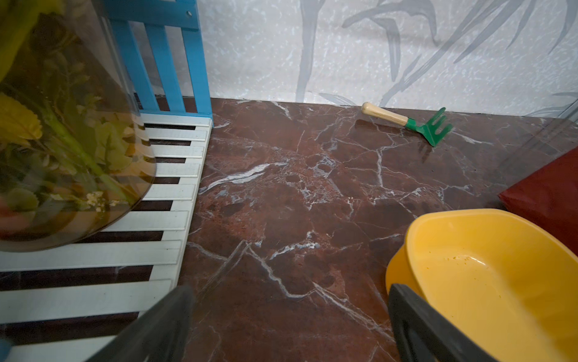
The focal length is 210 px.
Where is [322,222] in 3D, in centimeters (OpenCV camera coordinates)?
(3.9, 4.5, 24.2)

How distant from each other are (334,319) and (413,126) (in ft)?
1.183

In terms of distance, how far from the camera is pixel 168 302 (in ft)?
0.263

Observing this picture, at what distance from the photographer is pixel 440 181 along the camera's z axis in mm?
321

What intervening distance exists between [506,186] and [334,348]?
0.383m

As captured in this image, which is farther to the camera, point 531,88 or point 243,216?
point 531,88

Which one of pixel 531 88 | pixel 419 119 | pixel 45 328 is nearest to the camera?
pixel 45 328

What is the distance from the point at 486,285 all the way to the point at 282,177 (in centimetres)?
24.6

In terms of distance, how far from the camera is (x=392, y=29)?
0.383 meters

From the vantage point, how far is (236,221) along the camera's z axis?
0.227 m

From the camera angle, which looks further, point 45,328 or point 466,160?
point 466,160

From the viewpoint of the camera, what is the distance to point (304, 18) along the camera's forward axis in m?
0.348

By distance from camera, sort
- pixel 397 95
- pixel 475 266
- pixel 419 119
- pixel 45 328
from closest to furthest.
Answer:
1. pixel 45 328
2. pixel 475 266
3. pixel 419 119
4. pixel 397 95

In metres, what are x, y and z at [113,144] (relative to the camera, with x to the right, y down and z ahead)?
(-0.158, -0.030, 0.185)

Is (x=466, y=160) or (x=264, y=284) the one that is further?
(x=466, y=160)

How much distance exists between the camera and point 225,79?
395 millimetres

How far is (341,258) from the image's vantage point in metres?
0.217

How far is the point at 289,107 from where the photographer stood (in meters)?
0.396

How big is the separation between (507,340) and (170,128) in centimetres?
42.4

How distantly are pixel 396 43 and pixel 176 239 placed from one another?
0.486 meters

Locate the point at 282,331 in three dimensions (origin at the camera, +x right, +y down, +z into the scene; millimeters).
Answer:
(-5, 116, 170)

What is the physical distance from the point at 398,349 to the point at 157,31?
0.329 meters

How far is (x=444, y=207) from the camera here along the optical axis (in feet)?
0.936
